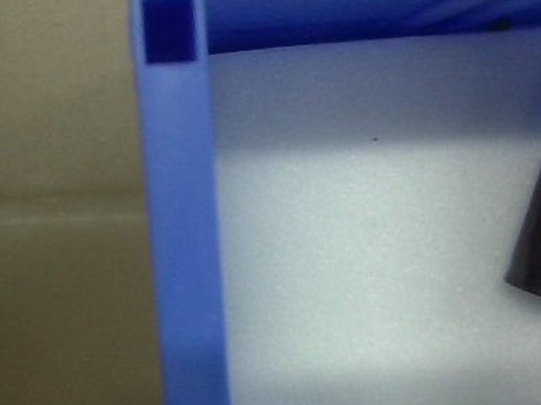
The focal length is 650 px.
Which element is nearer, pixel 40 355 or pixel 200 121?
pixel 200 121

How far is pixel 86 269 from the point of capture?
218mm

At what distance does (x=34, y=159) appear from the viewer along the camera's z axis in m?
0.223

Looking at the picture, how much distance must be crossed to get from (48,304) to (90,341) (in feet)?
0.063

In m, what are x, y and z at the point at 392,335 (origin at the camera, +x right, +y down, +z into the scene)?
(0.043, 0.047, 0.234)

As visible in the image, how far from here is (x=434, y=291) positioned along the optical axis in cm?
23.5

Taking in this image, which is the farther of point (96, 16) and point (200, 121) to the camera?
point (96, 16)

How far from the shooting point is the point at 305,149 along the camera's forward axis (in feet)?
0.745

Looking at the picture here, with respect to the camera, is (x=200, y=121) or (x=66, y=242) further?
(x=66, y=242)

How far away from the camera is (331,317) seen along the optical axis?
0.760 ft

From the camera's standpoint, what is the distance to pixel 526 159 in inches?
9.26

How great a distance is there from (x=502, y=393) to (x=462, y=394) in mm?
14

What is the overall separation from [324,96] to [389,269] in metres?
0.064

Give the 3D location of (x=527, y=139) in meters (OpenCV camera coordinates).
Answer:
(0.088, -0.021, 0.235)

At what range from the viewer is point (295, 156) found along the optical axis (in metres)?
0.227

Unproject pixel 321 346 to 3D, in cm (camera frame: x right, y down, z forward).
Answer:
(1.8, 5.1, 23.2)

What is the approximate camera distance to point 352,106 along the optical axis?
22.8cm

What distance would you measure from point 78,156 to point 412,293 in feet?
0.416

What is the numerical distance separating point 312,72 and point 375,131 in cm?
3.0

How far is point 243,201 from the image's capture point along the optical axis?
0.226 meters

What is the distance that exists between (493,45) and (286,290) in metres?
0.109
